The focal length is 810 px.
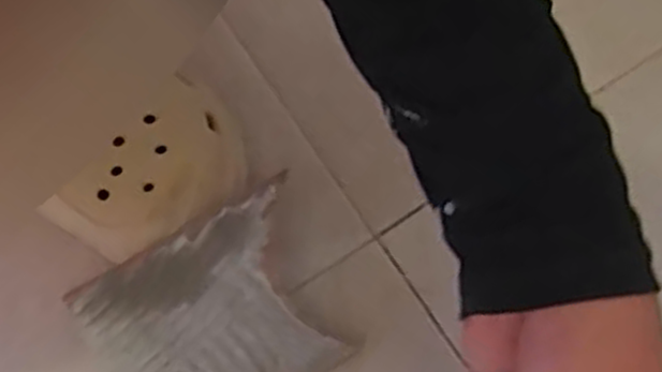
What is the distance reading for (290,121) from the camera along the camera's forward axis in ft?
1.701

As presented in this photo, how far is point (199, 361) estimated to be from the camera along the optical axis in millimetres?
443

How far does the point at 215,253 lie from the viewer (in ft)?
1.426

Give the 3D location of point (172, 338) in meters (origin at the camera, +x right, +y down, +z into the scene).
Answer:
(-0.083, 0.080, 0.439)

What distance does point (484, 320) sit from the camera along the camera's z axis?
0.934 feet

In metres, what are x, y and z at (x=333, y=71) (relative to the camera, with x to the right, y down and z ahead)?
(0.002, -0.069, 0.487)

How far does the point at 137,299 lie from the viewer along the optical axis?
16.95 inches

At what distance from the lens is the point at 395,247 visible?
0.475 meters

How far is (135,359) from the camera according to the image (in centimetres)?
43.6

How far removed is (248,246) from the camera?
440mm

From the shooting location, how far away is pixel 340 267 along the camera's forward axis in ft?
1.575

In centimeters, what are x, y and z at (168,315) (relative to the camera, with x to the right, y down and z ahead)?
(-8.4, 6.8, 43.7)
